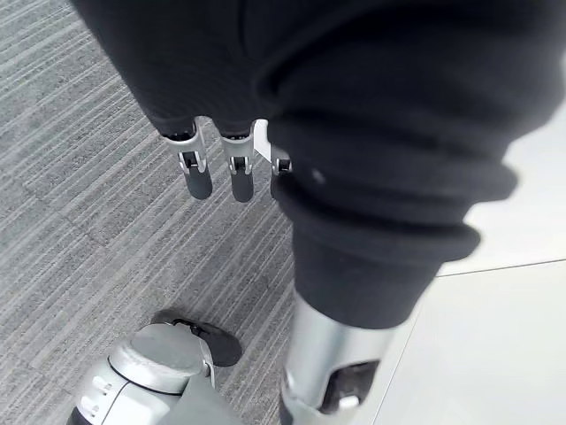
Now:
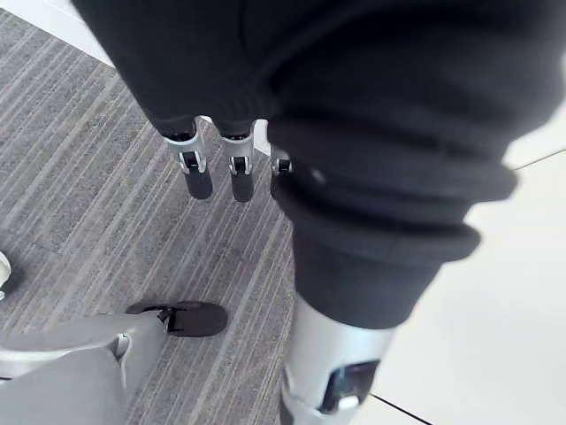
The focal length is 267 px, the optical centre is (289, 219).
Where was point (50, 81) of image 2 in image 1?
hidden
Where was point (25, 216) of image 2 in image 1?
[84, 207]
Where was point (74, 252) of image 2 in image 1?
[121, 250]
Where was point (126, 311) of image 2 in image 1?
[155, 316]
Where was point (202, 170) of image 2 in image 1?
on the gripper
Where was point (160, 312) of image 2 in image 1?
[189, 327]
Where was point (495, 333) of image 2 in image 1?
[514, 408]
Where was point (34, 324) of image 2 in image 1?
[67, 310]
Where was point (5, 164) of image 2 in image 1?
[78, 157]
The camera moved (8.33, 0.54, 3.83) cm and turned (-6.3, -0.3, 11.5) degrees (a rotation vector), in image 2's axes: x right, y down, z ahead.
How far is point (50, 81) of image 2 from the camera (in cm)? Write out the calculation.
Same point in image 1: hidden, so can't triangulate
Estimated depth: about 54.4 cm
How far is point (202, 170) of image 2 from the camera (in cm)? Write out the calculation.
Same point in image 1: it moves with the camera, so can't triangulate
Estimated depth: about 15.7 cm
